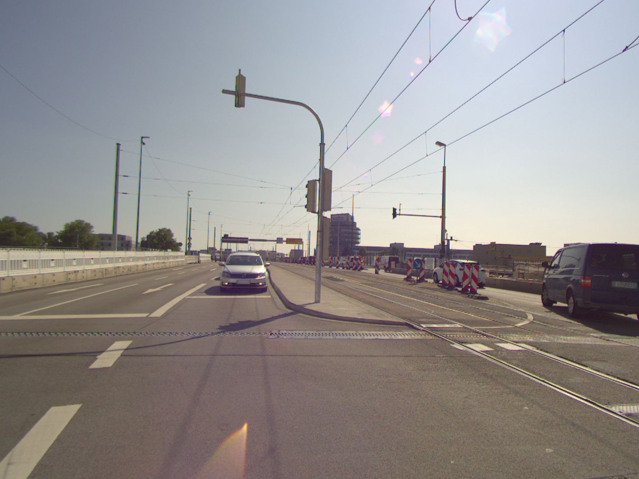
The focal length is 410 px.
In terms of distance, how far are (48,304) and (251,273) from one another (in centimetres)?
627

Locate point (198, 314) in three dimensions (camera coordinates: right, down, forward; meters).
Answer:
(-2.78, 1.65, 9.45)

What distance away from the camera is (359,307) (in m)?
10.2

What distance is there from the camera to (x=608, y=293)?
946 cm

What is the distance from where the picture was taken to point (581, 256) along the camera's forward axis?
10048 millimetres

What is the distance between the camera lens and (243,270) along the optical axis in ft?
49.3

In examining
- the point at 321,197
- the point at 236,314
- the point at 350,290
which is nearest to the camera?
the point at 236,314

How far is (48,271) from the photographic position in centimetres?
1791

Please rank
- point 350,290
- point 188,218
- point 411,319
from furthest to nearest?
point 188,218
point 350,290
point 411,319

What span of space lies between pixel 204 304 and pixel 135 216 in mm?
33363

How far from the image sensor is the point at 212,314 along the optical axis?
9312 millimetres

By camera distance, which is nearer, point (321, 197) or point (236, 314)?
point (236, 314)

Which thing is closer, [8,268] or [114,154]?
[8,268]

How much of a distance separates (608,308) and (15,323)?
1306 centimetres

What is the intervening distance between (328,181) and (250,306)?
13.3ft

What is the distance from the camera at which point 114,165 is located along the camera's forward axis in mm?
33696

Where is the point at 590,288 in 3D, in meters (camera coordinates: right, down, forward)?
(6.55, 1.13, 9.67)

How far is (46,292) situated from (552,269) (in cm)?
1636

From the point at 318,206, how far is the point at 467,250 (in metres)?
8.98

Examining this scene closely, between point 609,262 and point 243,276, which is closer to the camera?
point 609,262

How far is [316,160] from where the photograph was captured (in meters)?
11.5

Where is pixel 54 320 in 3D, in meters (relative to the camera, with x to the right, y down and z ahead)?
(-5.46, 1.61, 8.55)

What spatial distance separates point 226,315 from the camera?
29.9 feet
